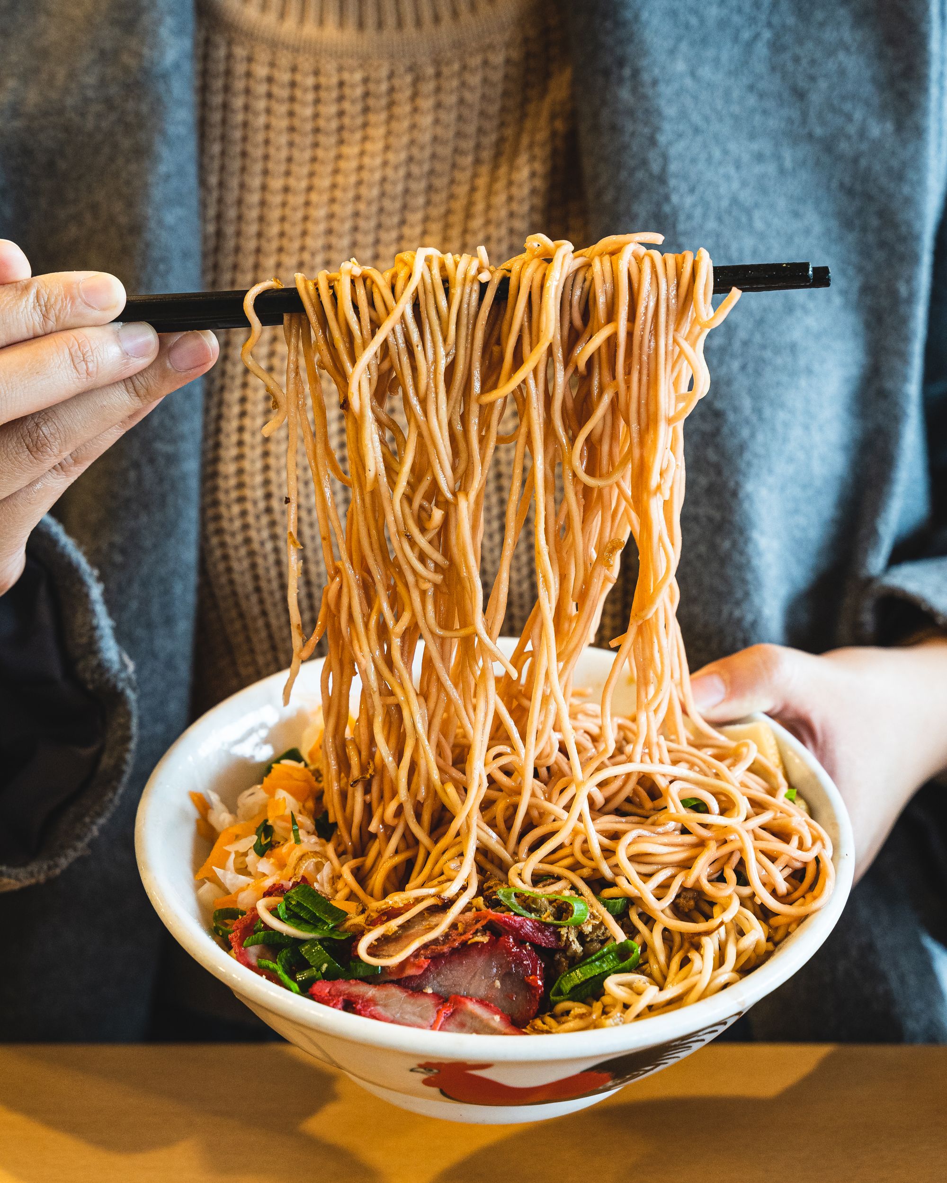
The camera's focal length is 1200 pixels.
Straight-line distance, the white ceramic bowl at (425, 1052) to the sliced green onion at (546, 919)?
60 millimeters

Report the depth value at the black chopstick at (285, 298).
325 millimeters

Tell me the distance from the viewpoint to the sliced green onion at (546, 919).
326 millimeters

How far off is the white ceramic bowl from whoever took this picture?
279 millimeters

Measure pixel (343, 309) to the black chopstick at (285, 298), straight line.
17 millimeters

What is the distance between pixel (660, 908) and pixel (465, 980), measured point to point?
60 millimeters

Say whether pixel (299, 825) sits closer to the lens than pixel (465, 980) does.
Nope

